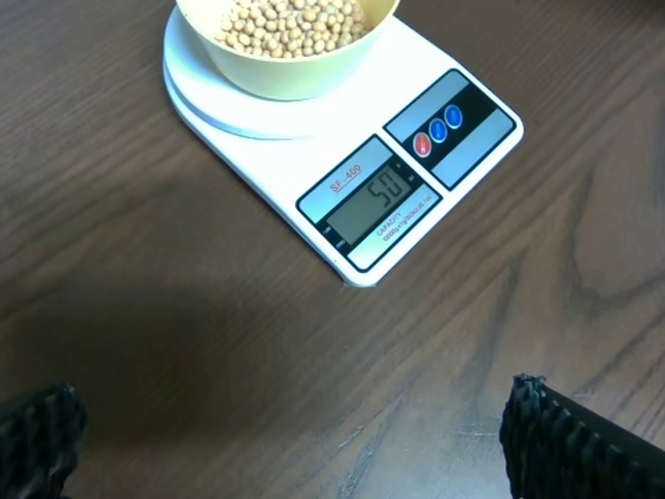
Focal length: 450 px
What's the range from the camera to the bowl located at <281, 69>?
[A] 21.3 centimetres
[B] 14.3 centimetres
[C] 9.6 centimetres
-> [A] 21.3 centimetres
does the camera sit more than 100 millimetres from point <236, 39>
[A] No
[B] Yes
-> [B] Yes
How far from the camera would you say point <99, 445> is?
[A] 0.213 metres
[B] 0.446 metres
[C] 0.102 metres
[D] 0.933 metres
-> [A] 0.213 metres
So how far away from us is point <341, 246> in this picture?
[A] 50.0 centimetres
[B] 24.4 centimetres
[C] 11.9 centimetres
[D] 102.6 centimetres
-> [B] 24.4 centimetres
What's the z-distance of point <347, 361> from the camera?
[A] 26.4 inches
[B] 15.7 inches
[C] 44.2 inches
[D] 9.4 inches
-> [D] 9.4 inches
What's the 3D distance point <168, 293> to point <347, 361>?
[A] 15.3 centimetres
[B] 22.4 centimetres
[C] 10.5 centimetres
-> [C] 10.5 centimetres
